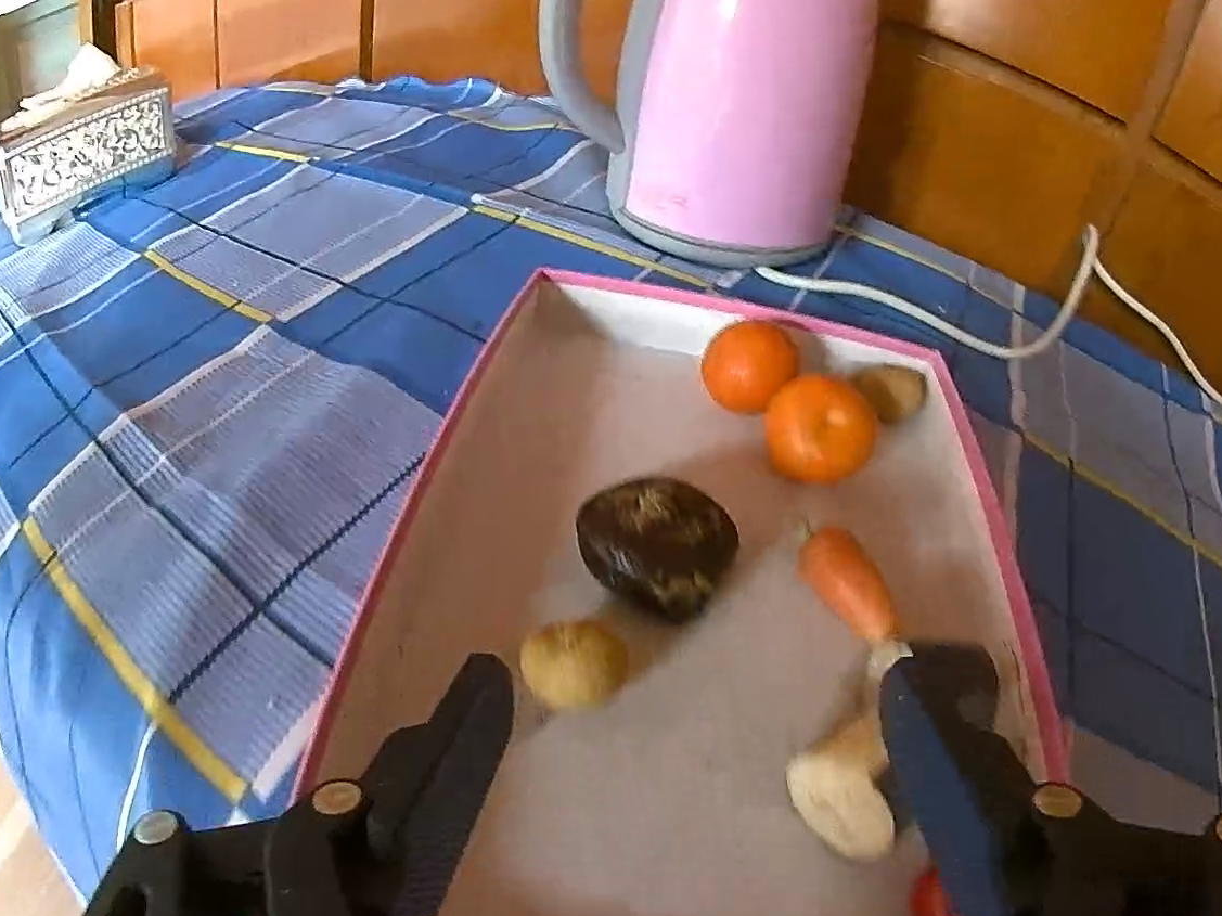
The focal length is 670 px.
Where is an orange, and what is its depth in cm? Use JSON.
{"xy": [822, 428], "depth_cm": 23.3}
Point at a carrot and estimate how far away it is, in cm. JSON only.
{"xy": [835, 565], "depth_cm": 20.6}
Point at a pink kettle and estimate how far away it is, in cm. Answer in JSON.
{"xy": [727, 134], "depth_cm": 31.7}
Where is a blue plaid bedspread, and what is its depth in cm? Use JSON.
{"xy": [171, 413], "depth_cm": 21.8}
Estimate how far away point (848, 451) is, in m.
0.24
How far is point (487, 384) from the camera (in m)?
0.23
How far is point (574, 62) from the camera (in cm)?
29.8
